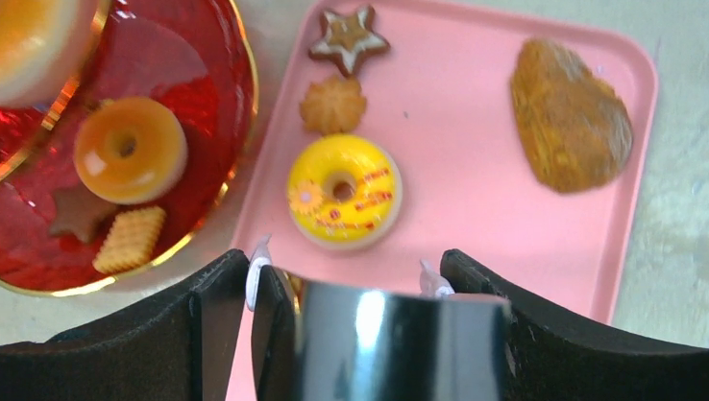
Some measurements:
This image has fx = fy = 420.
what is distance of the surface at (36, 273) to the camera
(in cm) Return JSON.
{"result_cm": 25.2}
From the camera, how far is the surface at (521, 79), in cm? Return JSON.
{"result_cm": 26.1}
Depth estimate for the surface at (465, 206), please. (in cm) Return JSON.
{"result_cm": 25.5}
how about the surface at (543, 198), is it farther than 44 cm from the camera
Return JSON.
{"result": false}
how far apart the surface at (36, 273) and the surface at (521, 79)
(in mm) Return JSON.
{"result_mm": 324}
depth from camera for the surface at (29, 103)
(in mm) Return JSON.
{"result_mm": 147}
